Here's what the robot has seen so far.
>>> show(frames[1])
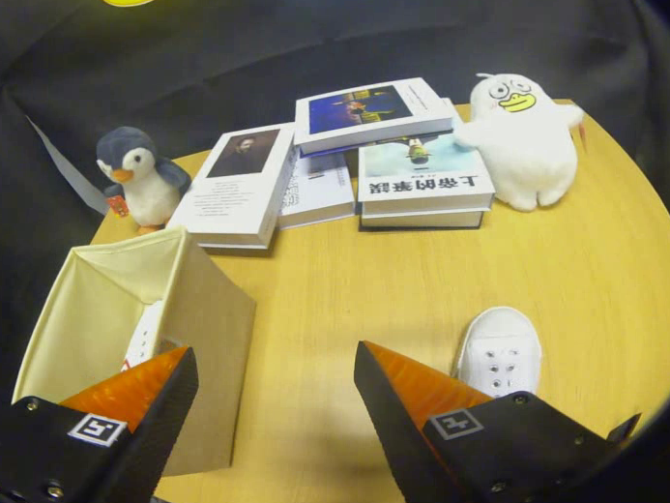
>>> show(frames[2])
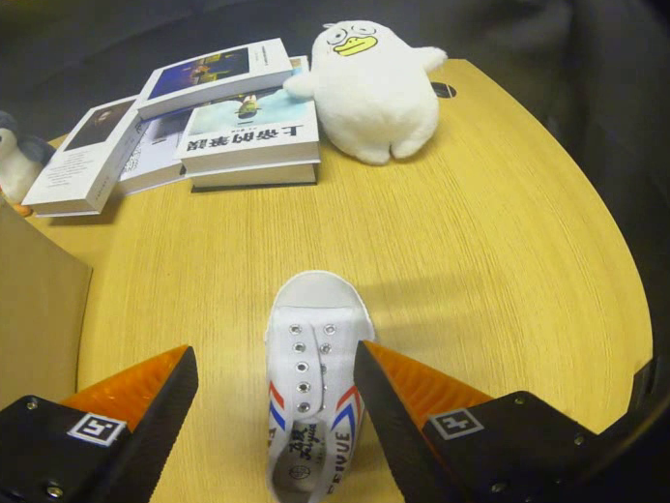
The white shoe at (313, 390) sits 7.8 in from the camera.
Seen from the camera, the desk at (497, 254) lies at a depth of 11.9 in.
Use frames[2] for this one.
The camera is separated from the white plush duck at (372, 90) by 11.6 in.
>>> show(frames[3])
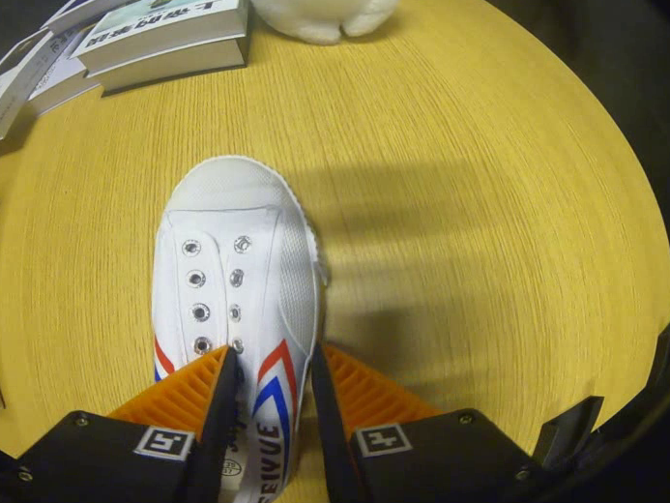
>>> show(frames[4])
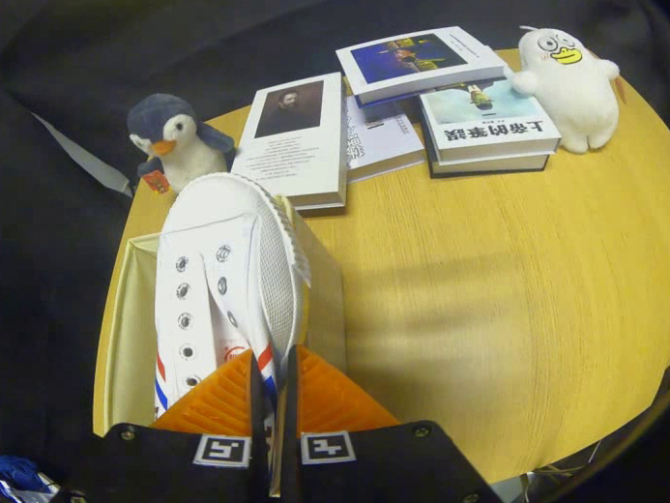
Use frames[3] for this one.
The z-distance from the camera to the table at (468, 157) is 8.0 in.
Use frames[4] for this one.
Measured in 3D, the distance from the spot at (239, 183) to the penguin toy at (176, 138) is 11.6 in.
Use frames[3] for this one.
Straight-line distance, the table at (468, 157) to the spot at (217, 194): 6.7 in.
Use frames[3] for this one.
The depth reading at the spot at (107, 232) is 7.4 in.
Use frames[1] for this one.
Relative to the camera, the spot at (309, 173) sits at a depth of 19.4 in.
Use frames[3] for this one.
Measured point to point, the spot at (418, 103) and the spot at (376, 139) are 2.2 in apart.
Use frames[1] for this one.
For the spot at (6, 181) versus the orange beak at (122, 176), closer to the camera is the orange beak at (122, 176).
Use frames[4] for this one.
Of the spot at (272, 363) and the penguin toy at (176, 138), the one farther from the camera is the penguin toy at (176, 138).
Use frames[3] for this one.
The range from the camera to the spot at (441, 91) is 8.6 in.
